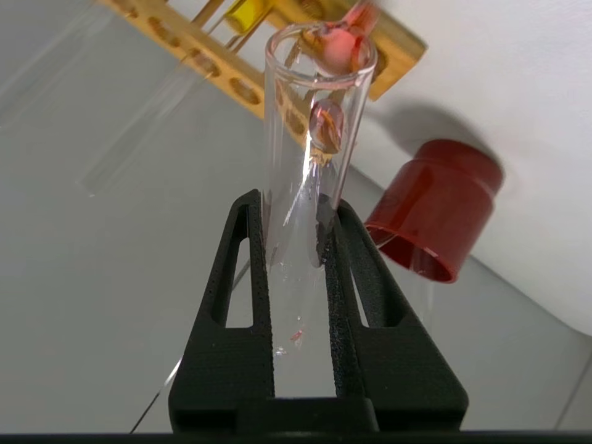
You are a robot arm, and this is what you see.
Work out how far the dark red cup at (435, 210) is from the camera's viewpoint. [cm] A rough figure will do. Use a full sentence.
The dark red cup at (435, 210) lies at roughly 30 cm from the camera.
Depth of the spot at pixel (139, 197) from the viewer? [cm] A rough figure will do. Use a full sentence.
From where the picture was taken, the spot at pixel (139, 197) is about 42 cm away.
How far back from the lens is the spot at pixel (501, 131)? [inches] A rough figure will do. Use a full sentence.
From the viewpoint of this photo, the spot at pixel (501, 131) is 11 in away.
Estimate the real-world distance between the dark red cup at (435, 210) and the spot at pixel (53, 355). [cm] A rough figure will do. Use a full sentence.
Going straight from the dark red cup at (435, 210) to the spot at pixel (53, 355) covers 39 cm.
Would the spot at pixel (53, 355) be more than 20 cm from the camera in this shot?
Yes.
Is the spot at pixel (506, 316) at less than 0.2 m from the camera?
No.
